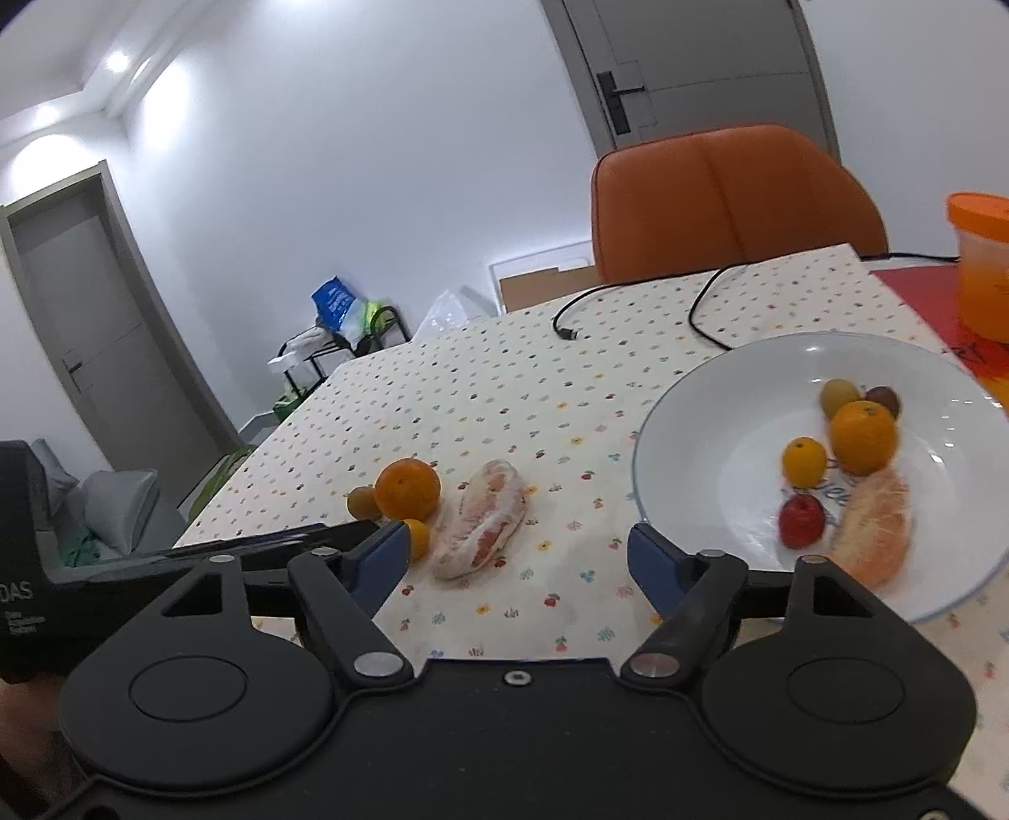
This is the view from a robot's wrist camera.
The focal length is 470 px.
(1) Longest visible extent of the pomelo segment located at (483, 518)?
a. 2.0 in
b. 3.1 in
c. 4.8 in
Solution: b. 3.1 in
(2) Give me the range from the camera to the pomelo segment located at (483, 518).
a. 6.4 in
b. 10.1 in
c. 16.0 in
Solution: b. 10.1 in
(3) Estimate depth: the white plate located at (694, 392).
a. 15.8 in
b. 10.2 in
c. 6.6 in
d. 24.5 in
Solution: b. 10.2 in
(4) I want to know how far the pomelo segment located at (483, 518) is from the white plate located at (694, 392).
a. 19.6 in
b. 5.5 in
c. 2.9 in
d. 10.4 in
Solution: b. 5.5 in
